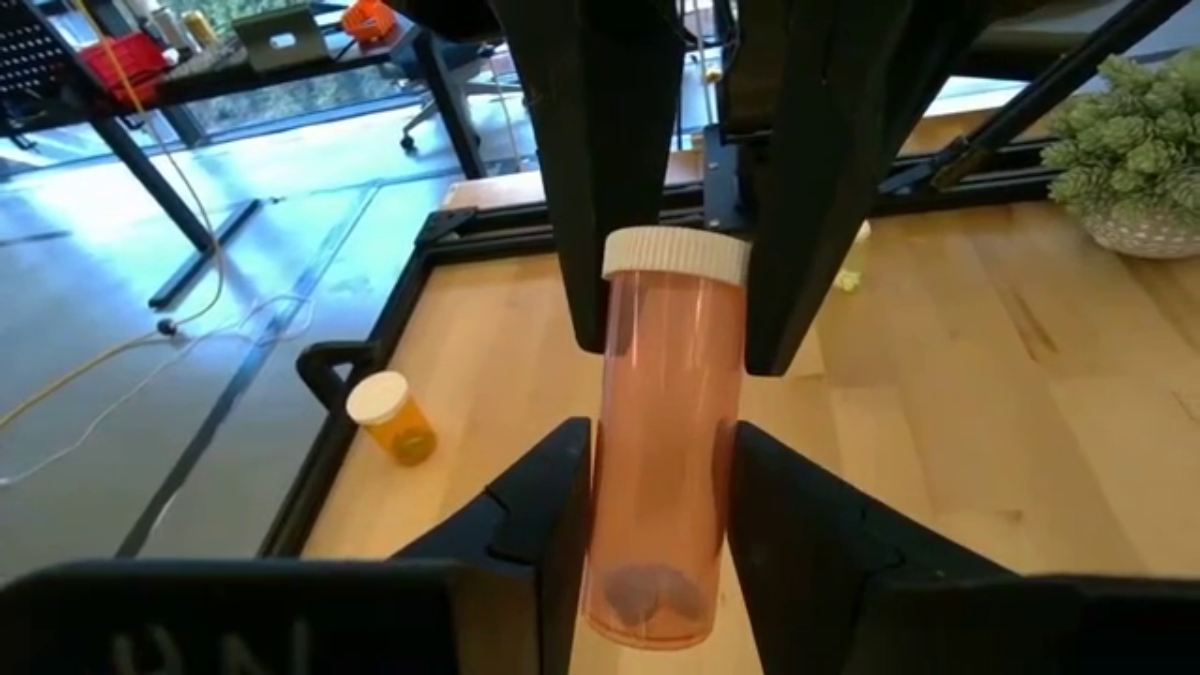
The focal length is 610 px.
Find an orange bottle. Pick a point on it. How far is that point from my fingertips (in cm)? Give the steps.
Where the fingertips would meet: at (661, 450), depth ≈ 11.0 cm
Orange bottle: at (392, 417), depth ≈ 43.4 cm
Ahead = object depth − fingertip depth = 43.4 − 11.0 = 32.4 cm
Right of the fingertips ≈ -16.2 cm
Down from the fingertips ≈ 3.3 cm
Straight-line distance = √(ahead² + right² + down²) = √(32.4² + (-16.2)² + 3.3²) = 36.4 cm
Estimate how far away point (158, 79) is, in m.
1.712
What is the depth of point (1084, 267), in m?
0.465
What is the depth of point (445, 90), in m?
2.008
